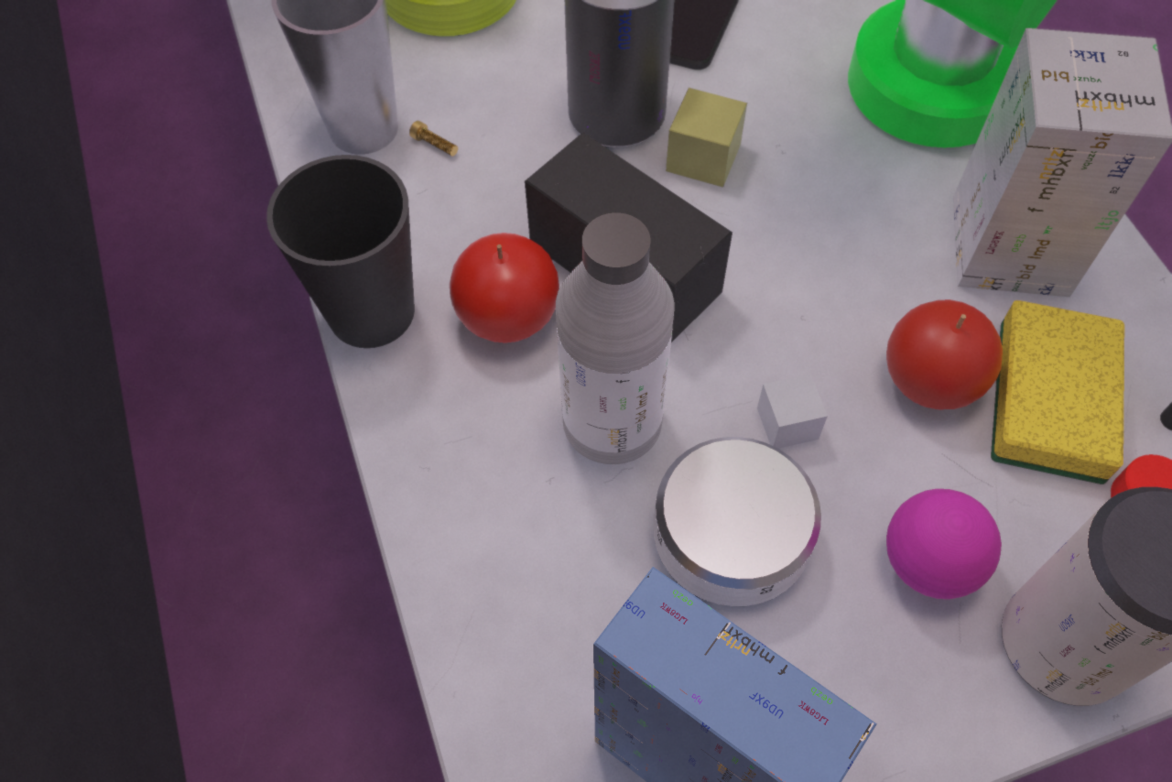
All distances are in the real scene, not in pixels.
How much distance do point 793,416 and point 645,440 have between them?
3.21 inches

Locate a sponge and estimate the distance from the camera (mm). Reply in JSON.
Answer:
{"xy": [1060, 393], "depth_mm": 598}

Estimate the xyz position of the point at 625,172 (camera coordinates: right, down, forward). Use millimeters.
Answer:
(23, -127, 633)

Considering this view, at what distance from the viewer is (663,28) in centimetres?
64.8

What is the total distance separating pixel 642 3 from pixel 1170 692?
1.509ft

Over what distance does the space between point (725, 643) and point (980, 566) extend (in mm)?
197

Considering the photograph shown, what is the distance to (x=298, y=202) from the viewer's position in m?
0.599

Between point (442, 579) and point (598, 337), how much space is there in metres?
0.165

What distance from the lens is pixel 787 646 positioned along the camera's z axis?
555mm

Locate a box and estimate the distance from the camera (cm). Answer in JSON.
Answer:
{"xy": [1059, 160], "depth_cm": 56.2}

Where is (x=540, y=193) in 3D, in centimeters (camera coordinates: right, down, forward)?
(-2.6, -11.4, 62.9)

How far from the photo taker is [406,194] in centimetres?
58.0

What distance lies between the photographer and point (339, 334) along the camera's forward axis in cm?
64.0

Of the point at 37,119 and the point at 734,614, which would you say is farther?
the point at 37,119

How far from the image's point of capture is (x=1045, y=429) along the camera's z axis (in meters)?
0.587

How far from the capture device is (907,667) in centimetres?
54.9

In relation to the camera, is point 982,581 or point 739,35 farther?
point 739,35

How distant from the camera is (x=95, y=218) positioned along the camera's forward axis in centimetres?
149.8

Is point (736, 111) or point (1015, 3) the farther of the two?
point (736, 111)
